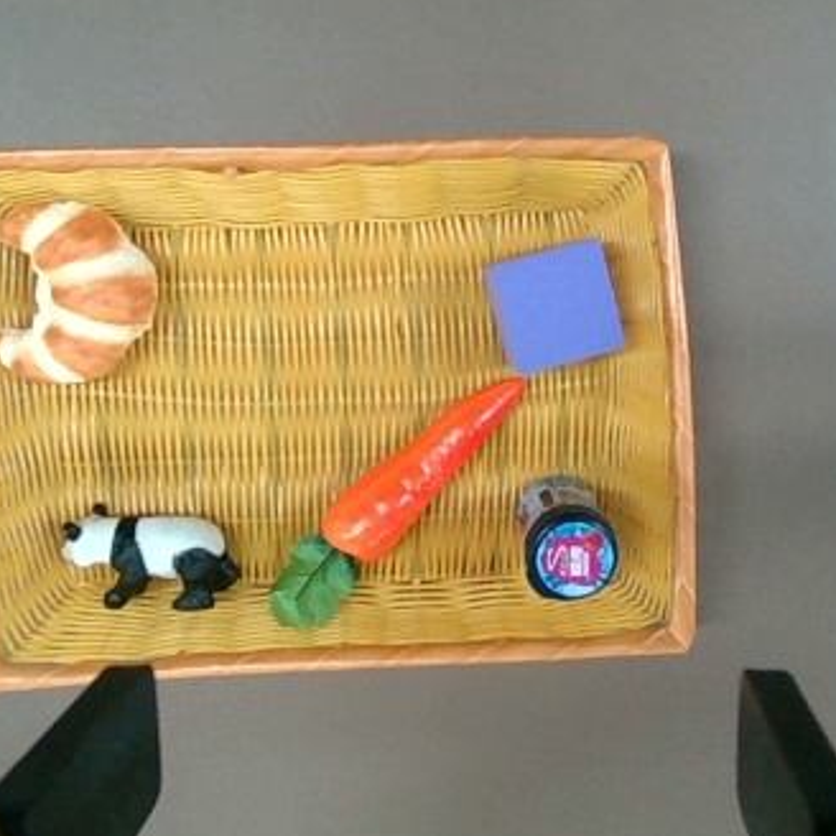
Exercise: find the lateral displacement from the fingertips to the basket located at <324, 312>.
Left 3.9 in
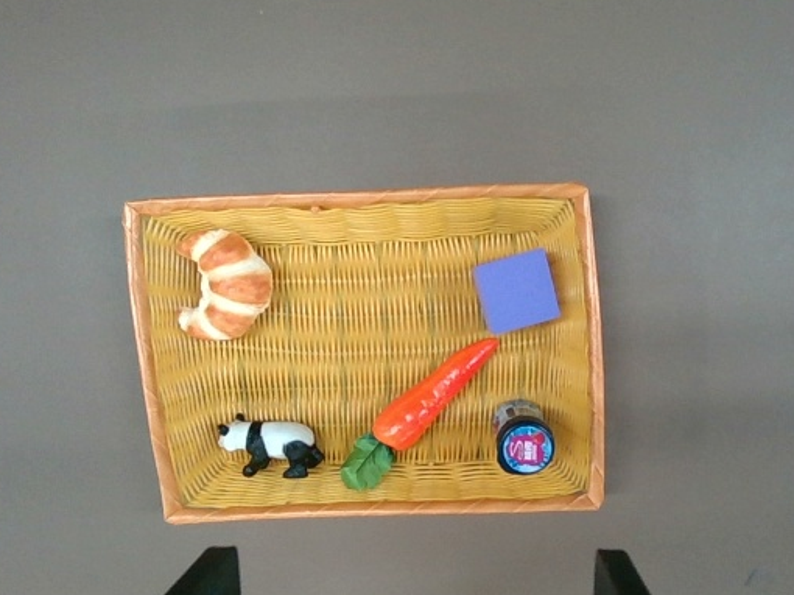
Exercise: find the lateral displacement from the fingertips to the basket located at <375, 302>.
Left 2.6 in
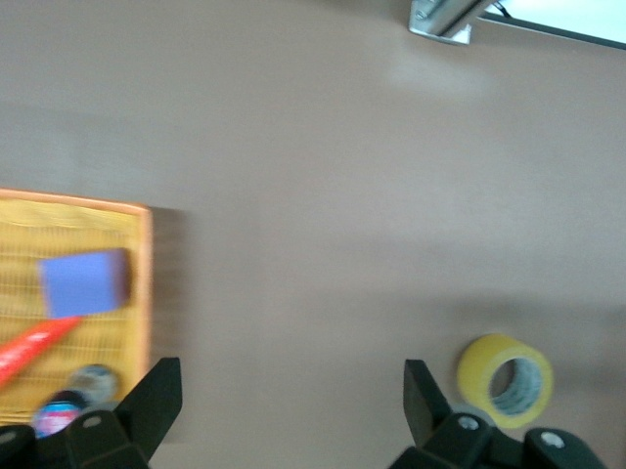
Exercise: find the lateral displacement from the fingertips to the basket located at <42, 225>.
Left 11.7 in
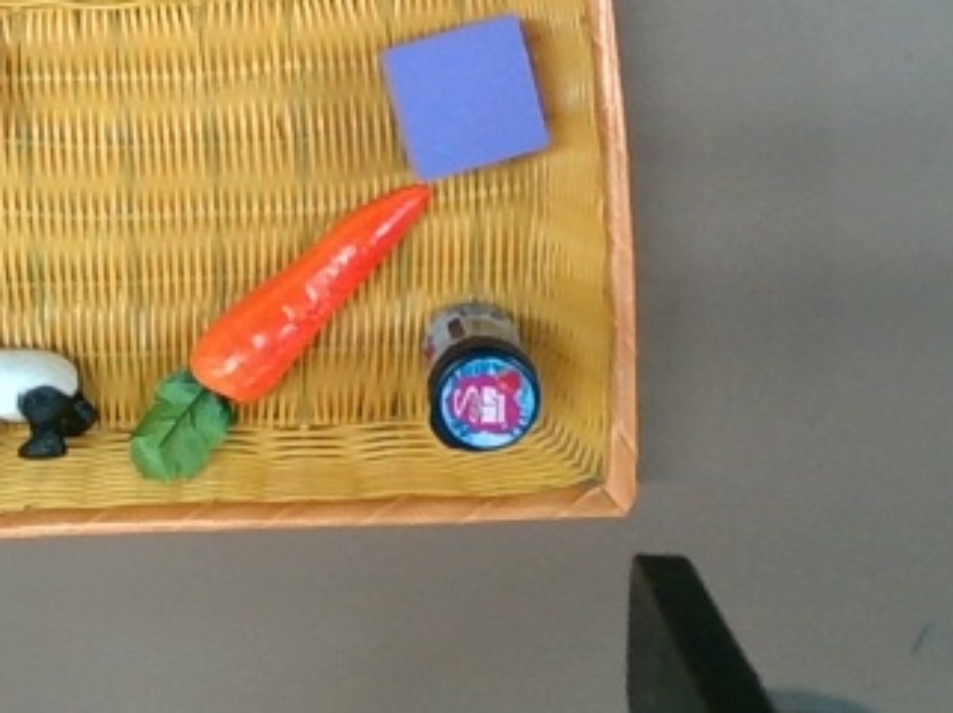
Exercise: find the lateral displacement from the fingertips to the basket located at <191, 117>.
Left 2.9 in
